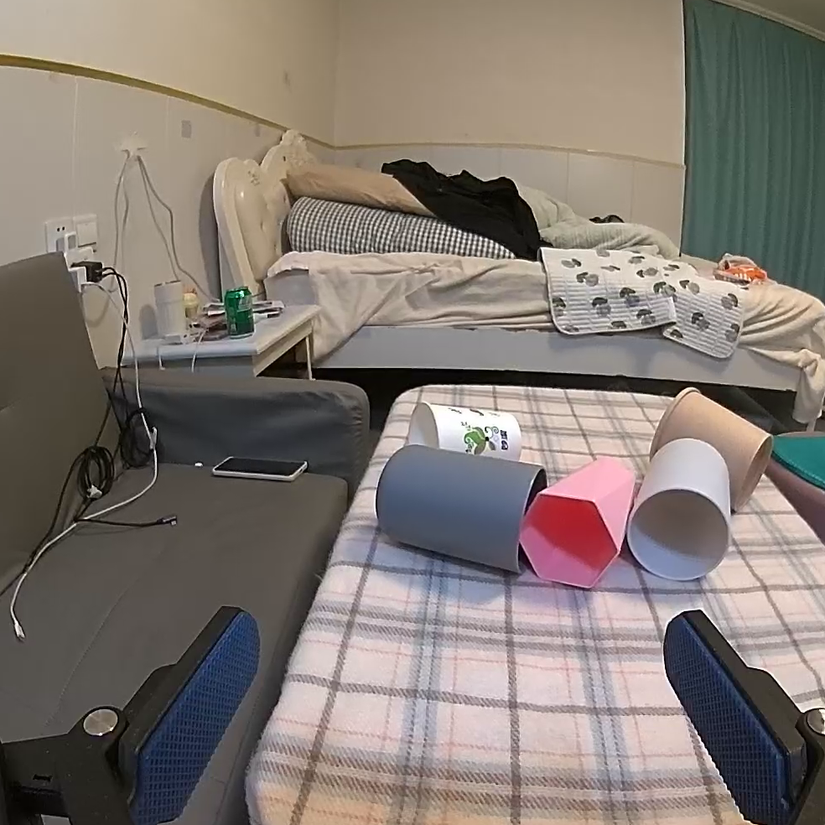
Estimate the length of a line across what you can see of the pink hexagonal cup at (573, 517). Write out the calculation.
True span ≈ 6.1 cm
Edges: (529, 507), (625, 530)
Apparent span = √((625 − 529)² + (530 − 507)²) = 99 px
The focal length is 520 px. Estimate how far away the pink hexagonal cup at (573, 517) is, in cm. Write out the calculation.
Depth = focal length × true span ÷ apparent span = 520 × 6.1 ÷ 99 = 32.0 cm
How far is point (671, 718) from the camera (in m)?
0.226
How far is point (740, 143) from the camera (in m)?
2.400
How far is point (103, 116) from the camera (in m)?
0.762
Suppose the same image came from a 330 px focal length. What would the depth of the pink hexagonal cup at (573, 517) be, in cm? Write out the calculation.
Depth = focal length × true span ÷ apparent span = 330 × 6.1 ÷ 99 = 20.3 cm
